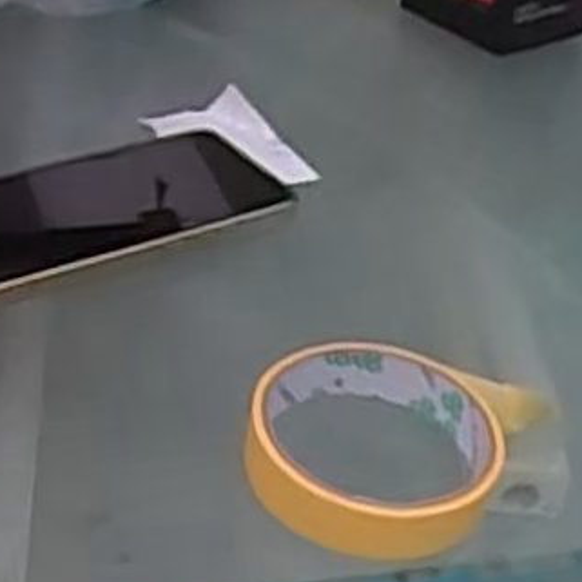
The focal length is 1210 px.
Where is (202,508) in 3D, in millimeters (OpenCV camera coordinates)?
(-48, 119, 655)

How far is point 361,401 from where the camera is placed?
0.455 m

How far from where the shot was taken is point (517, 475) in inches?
25.00

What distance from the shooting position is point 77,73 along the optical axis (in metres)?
0.772

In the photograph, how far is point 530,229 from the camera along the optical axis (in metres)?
0.569

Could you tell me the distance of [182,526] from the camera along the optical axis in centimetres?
66.0

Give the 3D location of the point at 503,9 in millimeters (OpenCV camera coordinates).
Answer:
(122, -163, 734)

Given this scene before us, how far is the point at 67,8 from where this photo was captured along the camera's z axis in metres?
0.695

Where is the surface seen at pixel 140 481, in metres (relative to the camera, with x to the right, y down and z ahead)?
(-0.081, 0.103, 0.646)

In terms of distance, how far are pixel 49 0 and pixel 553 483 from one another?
0.382m

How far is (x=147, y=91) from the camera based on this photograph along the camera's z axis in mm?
792

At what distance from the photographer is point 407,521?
37.9cm

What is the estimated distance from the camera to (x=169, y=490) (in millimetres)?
649
